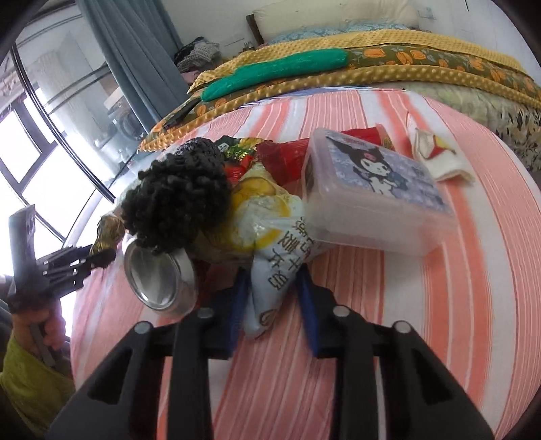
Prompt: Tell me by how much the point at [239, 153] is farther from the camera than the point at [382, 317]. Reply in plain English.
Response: 13 cm farther.

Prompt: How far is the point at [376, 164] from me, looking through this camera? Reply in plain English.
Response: Around 9 cm.

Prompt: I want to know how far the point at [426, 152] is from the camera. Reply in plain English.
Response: It's 14 cm away.

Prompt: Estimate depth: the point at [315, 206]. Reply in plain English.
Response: About 9 cm.

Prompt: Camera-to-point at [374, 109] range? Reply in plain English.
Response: Approximately 22 cm.

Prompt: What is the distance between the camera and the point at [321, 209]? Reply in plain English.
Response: I'd say 9 cm.

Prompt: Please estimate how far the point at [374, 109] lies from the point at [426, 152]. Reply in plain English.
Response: I'd say 12 cm.

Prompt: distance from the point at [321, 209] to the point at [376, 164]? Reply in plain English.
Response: Looks like 4 cm.

